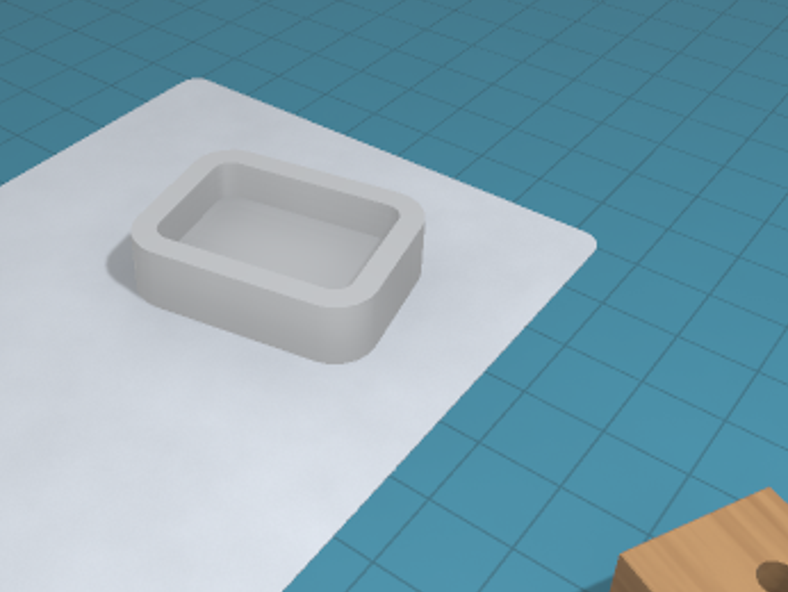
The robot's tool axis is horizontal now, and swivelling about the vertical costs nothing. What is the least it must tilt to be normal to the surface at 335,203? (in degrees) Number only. 1
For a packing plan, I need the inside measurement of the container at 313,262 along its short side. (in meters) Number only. 0.05
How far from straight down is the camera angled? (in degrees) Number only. 50
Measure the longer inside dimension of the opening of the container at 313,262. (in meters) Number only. 0.07
